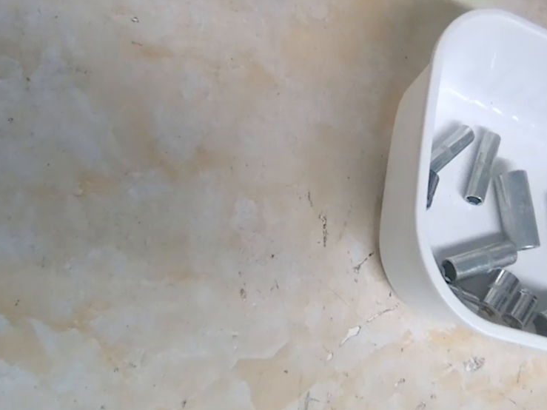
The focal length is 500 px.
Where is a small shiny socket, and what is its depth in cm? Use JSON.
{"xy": [513, 183], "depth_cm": 31.7}
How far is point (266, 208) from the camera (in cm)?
26.4
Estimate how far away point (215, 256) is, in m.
0.249
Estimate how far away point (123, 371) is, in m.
0.223
